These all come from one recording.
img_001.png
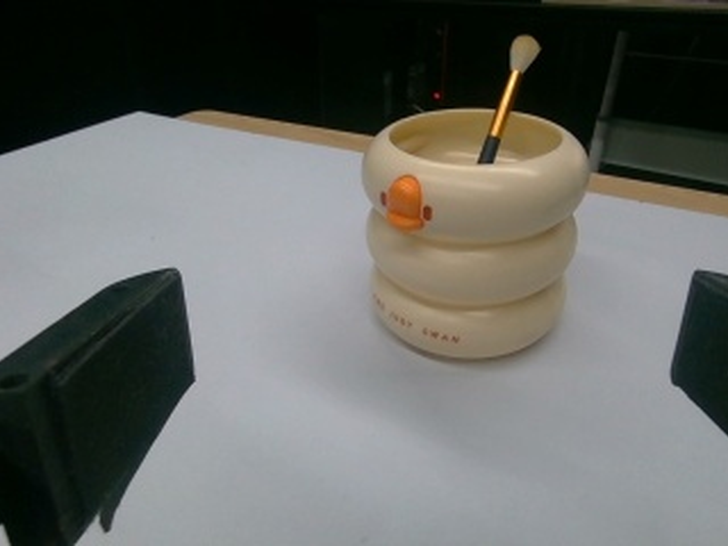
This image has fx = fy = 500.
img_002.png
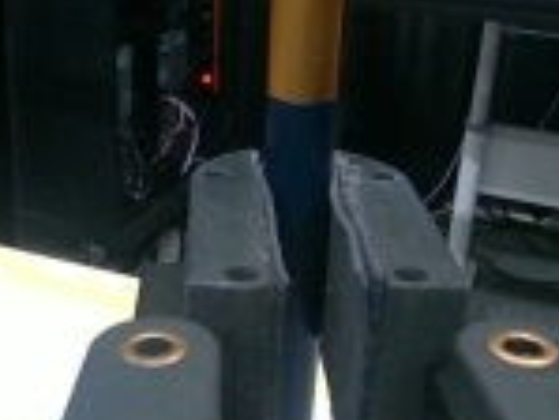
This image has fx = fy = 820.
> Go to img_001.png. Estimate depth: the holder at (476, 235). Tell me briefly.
Depth: 196 mm.
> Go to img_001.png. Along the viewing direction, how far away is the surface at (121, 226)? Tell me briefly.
About 389 mm from the camera.
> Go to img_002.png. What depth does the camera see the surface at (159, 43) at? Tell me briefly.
Somewhere near 1929 mm.
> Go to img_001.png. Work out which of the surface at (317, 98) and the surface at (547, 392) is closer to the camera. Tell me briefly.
It looks like the surface at (547, 392) is nearer.
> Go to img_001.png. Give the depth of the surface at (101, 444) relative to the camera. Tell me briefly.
Close to 67 mm.
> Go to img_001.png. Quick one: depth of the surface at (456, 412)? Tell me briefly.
Around 215 mm.
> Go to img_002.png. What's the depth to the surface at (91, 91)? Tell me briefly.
It's roughly 1539 mm from the lens.
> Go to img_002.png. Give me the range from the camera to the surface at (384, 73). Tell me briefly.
Its depth is about 1715 mm.
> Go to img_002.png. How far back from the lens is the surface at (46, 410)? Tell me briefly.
Roughly 371 mm.
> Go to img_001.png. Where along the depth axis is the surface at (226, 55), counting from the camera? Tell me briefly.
1522 mm or so.
